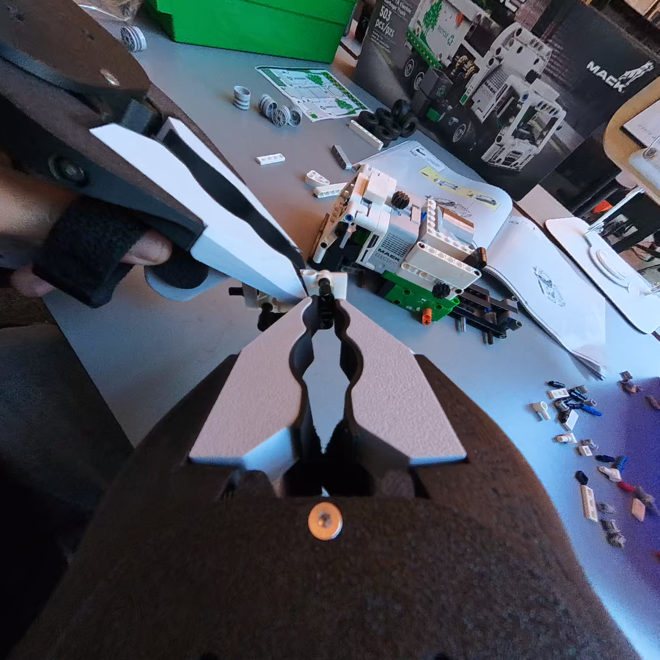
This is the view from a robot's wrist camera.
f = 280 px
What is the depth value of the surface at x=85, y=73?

Maybe 3.6 inches.

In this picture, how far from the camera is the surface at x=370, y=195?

The depth is 7.9 inches.

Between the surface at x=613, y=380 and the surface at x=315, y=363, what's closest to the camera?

Going with the surface at x=315, y=363.

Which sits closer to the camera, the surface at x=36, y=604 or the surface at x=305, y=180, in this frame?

It's the surface at x=36, y=604.

